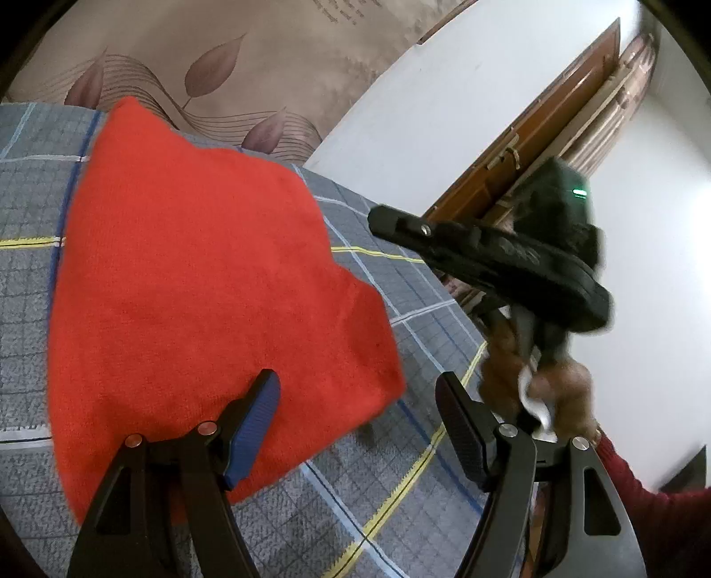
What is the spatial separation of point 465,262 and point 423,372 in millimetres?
148

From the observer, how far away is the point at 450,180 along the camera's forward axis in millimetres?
738

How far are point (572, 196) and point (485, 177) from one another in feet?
2.77

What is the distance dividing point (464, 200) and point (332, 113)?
0.69 m

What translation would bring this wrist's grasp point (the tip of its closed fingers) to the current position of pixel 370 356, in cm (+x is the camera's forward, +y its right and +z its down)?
(4.6, 0.9, 0.2)

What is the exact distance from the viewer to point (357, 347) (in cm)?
17.6

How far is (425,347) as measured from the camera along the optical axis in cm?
30.1

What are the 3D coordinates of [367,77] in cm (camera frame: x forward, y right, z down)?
(32.0, 1.7, -34.4)

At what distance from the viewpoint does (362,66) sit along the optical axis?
0.30 m

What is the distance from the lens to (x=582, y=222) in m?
0.13

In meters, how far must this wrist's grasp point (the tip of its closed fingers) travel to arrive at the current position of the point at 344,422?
0.03

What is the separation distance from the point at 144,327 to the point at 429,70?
557 mm

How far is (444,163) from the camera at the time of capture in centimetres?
64.6

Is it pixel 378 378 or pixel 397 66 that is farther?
pixel 397 66

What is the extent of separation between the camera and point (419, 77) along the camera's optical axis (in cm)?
36.6

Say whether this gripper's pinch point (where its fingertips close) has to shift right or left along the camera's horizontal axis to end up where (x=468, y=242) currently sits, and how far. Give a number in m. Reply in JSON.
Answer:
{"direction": "right", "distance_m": 0.061}

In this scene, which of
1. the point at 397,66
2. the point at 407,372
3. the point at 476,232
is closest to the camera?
the point at 476,232

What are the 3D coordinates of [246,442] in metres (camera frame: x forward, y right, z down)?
(0.071, -0.034, 0.044)

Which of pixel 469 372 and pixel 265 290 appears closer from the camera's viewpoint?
pixel 265 290

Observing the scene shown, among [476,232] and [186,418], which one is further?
[476,232]

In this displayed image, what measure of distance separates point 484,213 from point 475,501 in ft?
3.83

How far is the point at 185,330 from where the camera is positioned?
9.5 centimetres

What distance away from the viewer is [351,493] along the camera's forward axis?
12.2 cm

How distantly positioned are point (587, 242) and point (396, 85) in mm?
420

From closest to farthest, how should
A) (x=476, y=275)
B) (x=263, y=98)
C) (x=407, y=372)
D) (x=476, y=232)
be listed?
(x=476, y=232) → (x=476, y=275) → (x=407, y=372) → (x=263, y=98)

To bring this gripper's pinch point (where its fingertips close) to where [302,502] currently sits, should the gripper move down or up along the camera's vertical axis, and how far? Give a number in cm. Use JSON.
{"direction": "down", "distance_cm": 6.2}

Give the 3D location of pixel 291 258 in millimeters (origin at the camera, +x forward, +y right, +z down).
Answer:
(176, -43, -27)
